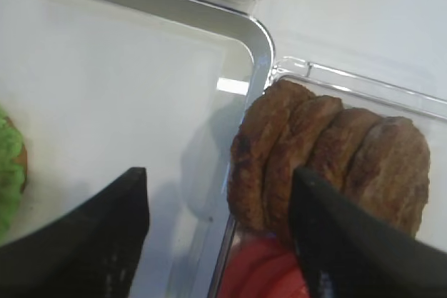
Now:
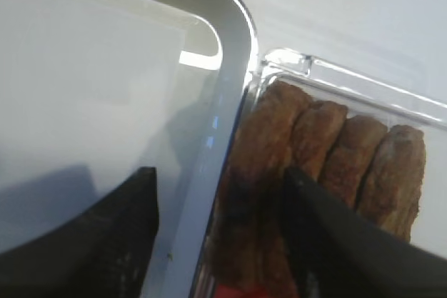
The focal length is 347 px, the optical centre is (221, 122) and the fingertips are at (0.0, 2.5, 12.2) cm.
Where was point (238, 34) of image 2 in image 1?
[262, 51]
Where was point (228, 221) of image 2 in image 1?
[238, 168]
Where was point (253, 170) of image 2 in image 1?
[254, 132]
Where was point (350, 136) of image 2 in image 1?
[341, 119]
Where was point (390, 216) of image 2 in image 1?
[375, 180]
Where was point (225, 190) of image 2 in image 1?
[235, 146]
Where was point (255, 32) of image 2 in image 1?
[273, 48]
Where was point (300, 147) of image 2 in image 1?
[296, 124]
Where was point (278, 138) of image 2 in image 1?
[274, 113]
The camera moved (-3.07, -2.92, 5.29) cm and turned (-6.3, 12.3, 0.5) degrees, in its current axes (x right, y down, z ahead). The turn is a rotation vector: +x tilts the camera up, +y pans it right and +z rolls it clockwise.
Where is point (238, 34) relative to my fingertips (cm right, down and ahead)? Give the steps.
Match in image 1: (262, 51)
Lens distortion: small
Without the rotation = (262, 51) rotated by (6.3, -12.3, -0.5) degrees = (186, 10)
Shift in x = 186 - 238 = -52 px
Pixels from centre = 186 - 221 = -35 px
Depth = (focal length · move right - pixels from centre · move ahead) / shift = (347 · (-3.07) - (-35) · 5.29) / (-52) = (-1065.29 - (-185.15)) / (-52) = -880.14 / (-52) = 16.9 cm
Right of the camera = (x - centre x) · depth / focal length = (238 - 221) · 16.9 / 347 = 0.8 cm
Down from the camera = (y - centre y) · depth / focal length = (34 - 122) · 16.9 / 347 = -4.3 cm
From the fingertips = (right, down, depth) - fingertips = (0.8, -4.3, 16.9) - (0.0, 2.5, 12.2) = (0.8, -6.8, 4.7) cm
Between the fingers? no
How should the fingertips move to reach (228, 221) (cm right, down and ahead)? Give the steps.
Match in image 1: (238, 168)
Lens distortion: small
Without the rotation = (238, 168) rotated by (6.3, -12.3, -0.5) degrees = (163, 130)
Shift in y = 130 - 221 = -91 px
Pixels from centre = 130 - 122 = 8 px
Depth = (focal length · move down - pixels from centre · move ahead) / shift = (347 · (-2.92) - 8 · 5.29) / (-91) = (-1013.24 - 42.32) / (-91) = -1055.56 / (-91) = 11.6 cm
Right of the camera = (x - centre x) · depth / focal length = (228 - 221) · 11.6 / 347 = 0.2 cm
Down from the camera = (y - centre y) · depth / focal length = (221 - 122) · 11.6 / 347 = 3.3 cm
From the fingertips = (right, down, depth) - fingertips = (0.2, 3.3, 11.6) - (0.0, 2.5, 12.2) = (0.2, 0.8, -0.6) cm
Between the fingers? yes
